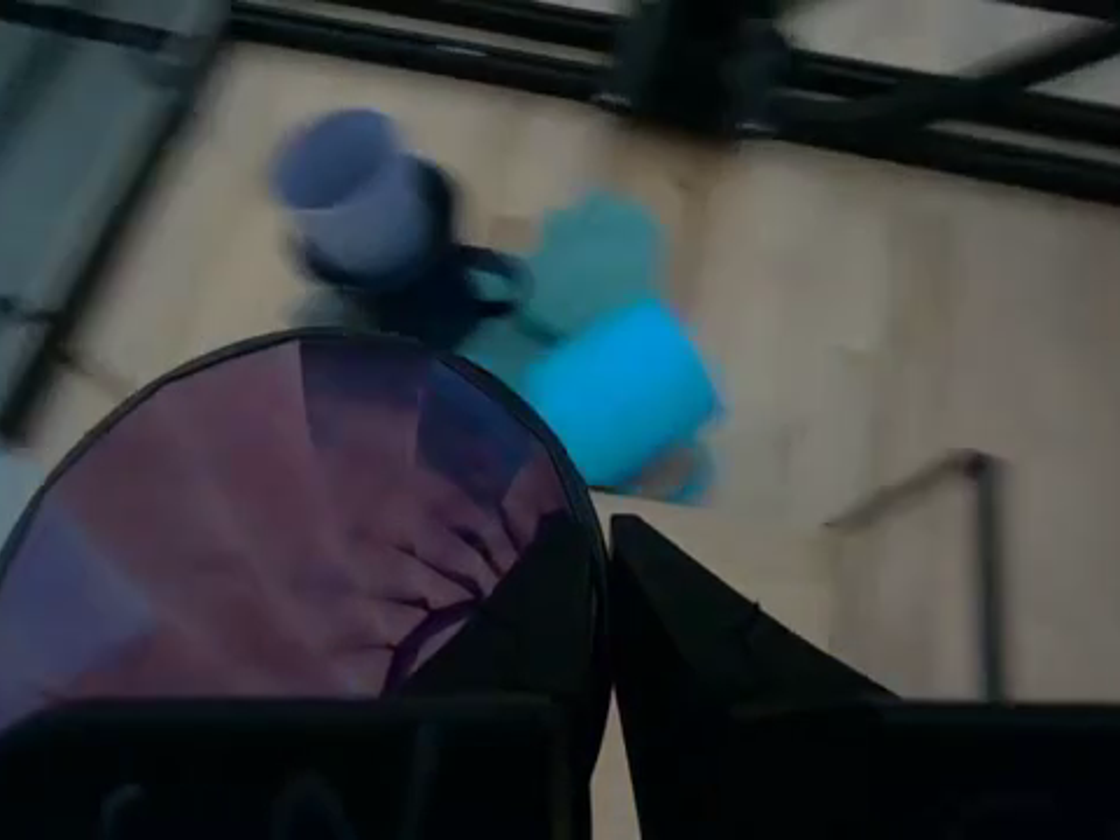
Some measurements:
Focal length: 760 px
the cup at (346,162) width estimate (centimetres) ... 7.1
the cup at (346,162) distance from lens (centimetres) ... 41.3
